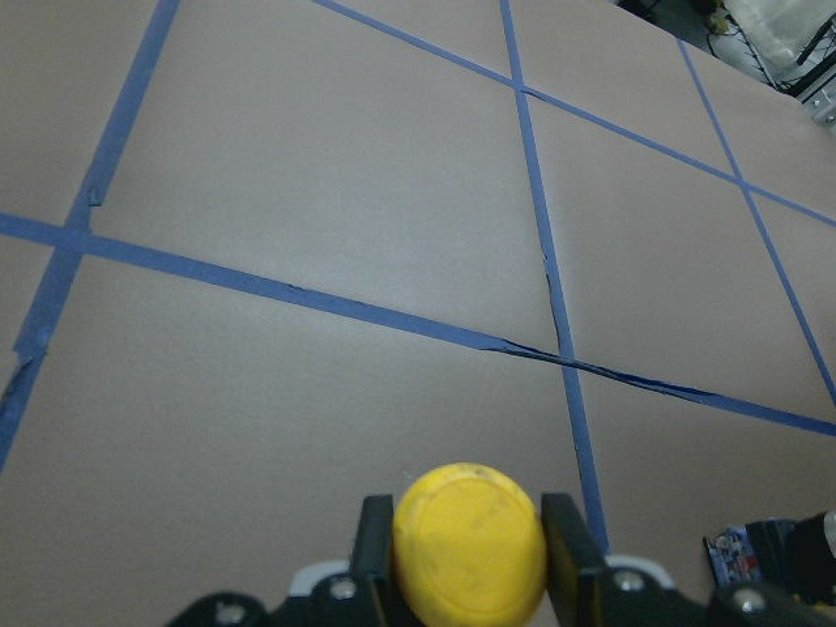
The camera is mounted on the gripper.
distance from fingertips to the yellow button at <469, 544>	0.026 m
